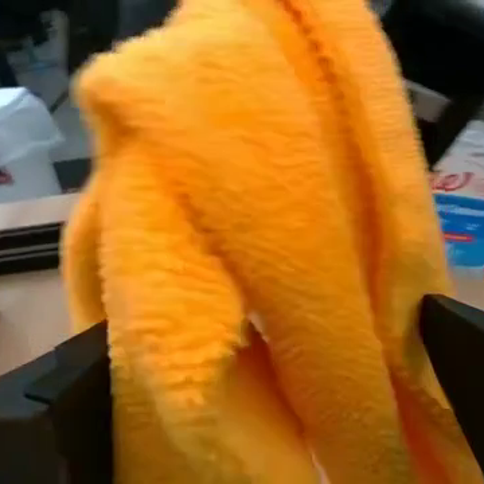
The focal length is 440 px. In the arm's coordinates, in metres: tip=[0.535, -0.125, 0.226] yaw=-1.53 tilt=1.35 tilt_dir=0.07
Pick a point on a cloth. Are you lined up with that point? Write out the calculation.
Cloth: at (265, 242)
Where the gripper would land if it went straight down: (295, 322)
Error right in the picture ≈ -0.004 m
Error up in the picture ≈ -0.017 m, after correcting for the viewing angle (in raw pixels, the point is above the landing spot)
Picture right, in the arm's axes = (cos(yaw), sin(yaw)) = (cos(-1.53), sin(-1.53)) = (0.041, -0.999)
Picture up, in the arm's axes = (-sin(yaw), cos(yaw)) = (0.999, 0.041)
Move = error right * picture right + error up * picture up = -0.004 * (0.041, -0.999) + (-0.017) * (0.999, 0.041) = (-0.017, 0.003) m
Target = tip + move = (0.535, -0.125) + (-0.017, 0.003) = (0.518, -0.122) m
Length of the move = sqrt((-0.017)^2 + 0.003^2) = 0.017 m
Lined up (within 0.02 m)? 0.017 < 0.02, so yes
